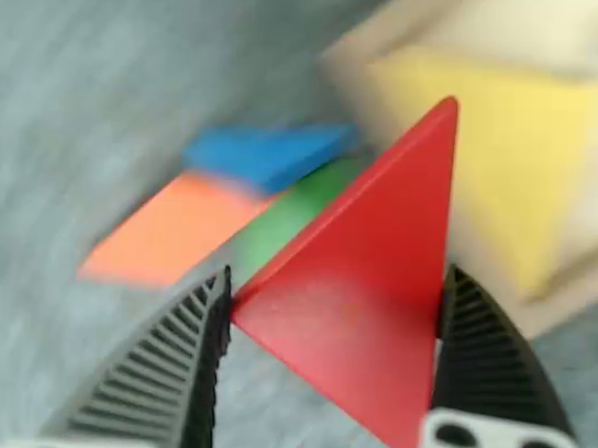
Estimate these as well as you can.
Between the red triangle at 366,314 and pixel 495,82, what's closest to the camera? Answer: The red triangle at 366,314
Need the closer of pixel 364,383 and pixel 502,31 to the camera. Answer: Pixel 364,383
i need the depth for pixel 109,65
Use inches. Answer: About 6.3 inches
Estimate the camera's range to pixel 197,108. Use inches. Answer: About 6.4 inches
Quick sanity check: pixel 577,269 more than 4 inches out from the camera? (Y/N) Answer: Y
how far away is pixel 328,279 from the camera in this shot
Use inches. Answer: About 4.4 inches
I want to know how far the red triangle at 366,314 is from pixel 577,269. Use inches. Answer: About 3.8 inches
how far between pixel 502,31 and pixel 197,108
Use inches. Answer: About 3.8 inches
